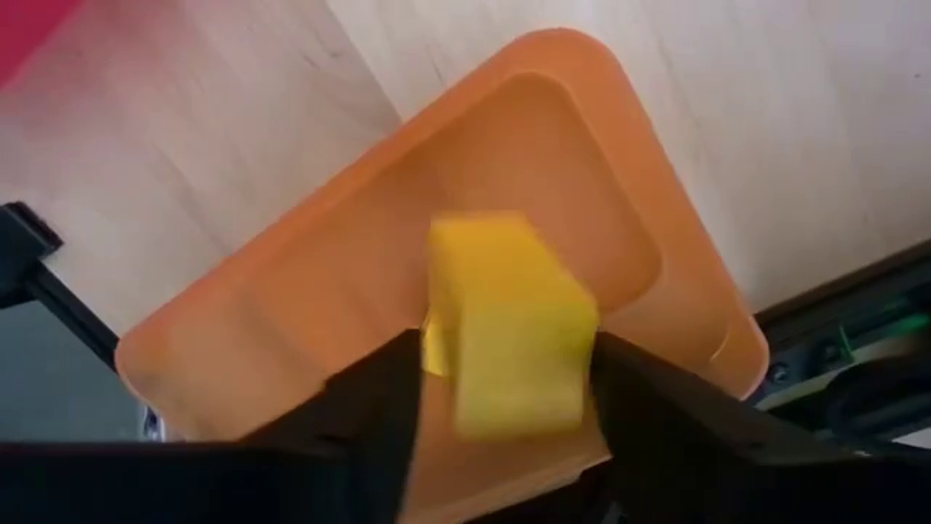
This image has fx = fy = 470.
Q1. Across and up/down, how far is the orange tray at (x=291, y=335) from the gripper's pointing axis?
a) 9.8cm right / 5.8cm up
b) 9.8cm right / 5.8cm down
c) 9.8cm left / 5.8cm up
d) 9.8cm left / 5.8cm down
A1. d

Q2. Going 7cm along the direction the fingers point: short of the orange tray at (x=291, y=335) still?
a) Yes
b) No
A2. a

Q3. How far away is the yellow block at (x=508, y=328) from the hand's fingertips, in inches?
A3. 0.5in

